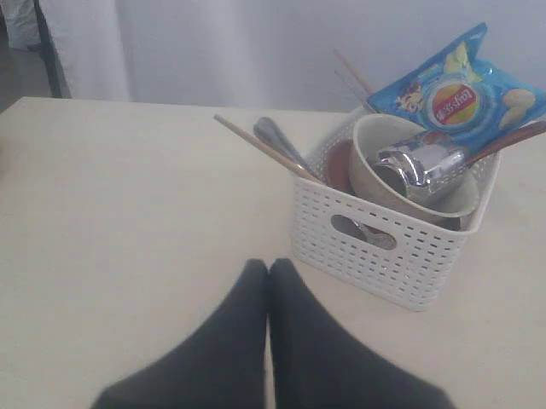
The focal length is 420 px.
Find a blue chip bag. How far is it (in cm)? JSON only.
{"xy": [457, 95], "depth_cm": 41.8}
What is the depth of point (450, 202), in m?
0.35
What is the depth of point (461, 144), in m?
0.43
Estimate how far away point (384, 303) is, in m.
0.37
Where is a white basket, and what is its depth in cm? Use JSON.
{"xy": [406, 274], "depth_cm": 33.6}
